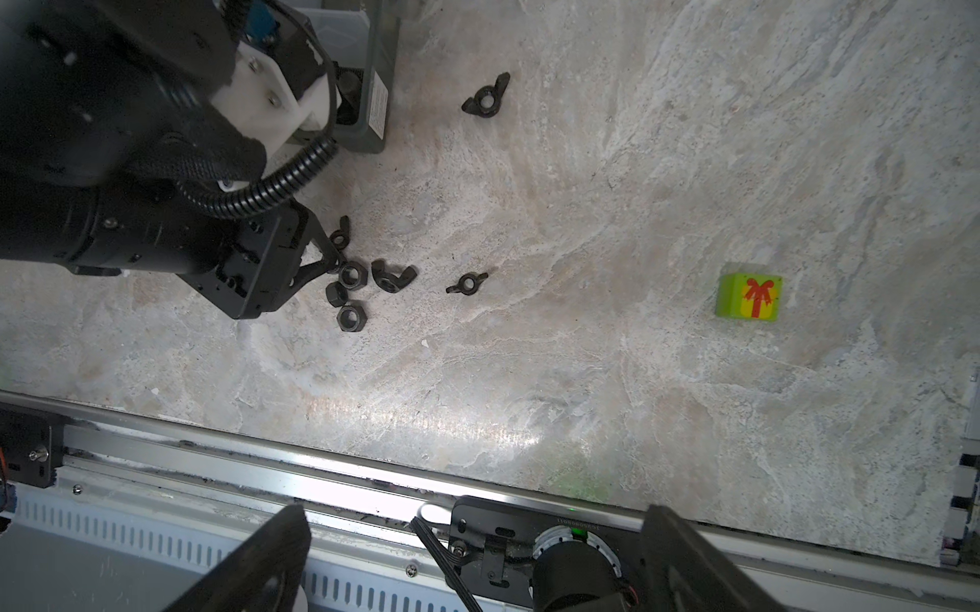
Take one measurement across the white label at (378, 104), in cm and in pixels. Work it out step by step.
Actual size ≈ 3.9 cm
Opposite edges: (375, 133), (381, 80)
Apparent size = √((381 − 375)² + (133 − 80)²) = 53 px
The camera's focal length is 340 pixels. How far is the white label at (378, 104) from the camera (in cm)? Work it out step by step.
Distance = focal length × actual size ÷ apparent size = 340 × 3.9 ÷ 53 = 25.0 cm
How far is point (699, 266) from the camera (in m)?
0.256
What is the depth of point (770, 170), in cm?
24.5
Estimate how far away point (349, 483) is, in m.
0.308
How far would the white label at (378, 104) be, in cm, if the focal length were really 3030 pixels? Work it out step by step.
Distance = focal length × actual size ÷ apparent size = 3030 × 3.9 ÷ 53 = 223.0 cm
